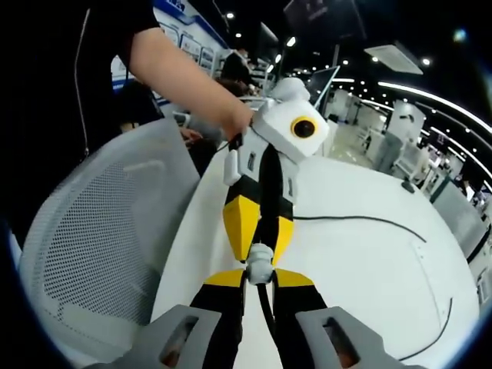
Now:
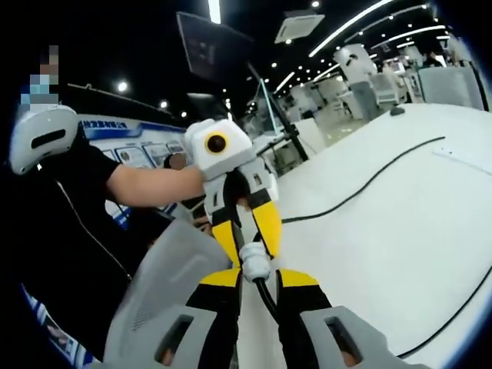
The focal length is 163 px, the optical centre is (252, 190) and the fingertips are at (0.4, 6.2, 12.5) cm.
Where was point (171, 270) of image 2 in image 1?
[129, 162]
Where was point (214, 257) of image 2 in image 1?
[173, 171]
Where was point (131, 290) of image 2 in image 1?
[80, 168]
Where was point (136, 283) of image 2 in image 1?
[89, 162]
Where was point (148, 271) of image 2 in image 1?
[109, 156]
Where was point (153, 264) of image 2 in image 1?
[117, 150]
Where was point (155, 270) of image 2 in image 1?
[116, 157]
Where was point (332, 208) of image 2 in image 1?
[310, 217]
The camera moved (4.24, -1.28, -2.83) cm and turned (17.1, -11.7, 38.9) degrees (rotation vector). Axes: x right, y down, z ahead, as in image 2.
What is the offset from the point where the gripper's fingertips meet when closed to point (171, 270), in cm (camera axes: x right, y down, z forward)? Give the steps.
Same point in image 1: (129, 162)
Lens distortion: too large to triangulate
Depth by eye ≈ 26.4 cm
Right of the camera ≈ -15.9 cm
Down from the camera ≈ 15.6 cm
Offset = (right, down, depth) − fingertips = (-15.9, 15.6, 26.4) − (0.4, 6.2, 12.5) = (-16.3, 9.4, 13.9) cm
Is that point where the fingertips would close? no
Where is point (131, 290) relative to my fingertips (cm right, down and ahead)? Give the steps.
Same point in image 1: (80, 168)
Lens distortion: too large to triangulate
Depth by eye ≈ 18.6 cm
Right of the camera ≈ -21.6 cm
Down from the camera ≈ 17.7 cm
Offset = (right, down, depth) − fingertips = (-21.6, 17.7, 18.6) − (0.4, 6.2, 12.5) = (-22.0, 11.5, 6.1) cm
Is that point where the fingertips would close? no
